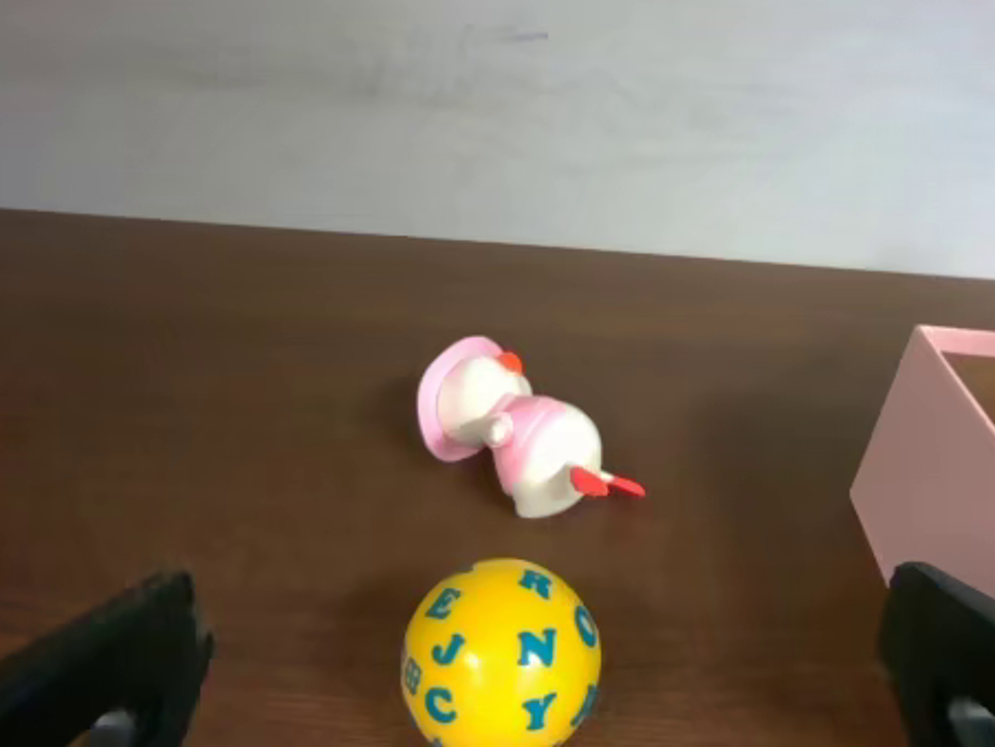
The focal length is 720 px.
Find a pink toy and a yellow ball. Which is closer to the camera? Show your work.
Pink toy: at (483, 408), depth ≈ 35.0 cm
Yellow ball: at (500, 651), depth ≈ 22.3 cm
Depths: 22.3 < 35.0
Answer: yellow ball
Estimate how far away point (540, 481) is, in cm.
32.9
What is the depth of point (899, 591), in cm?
9.2
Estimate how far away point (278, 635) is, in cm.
27.9
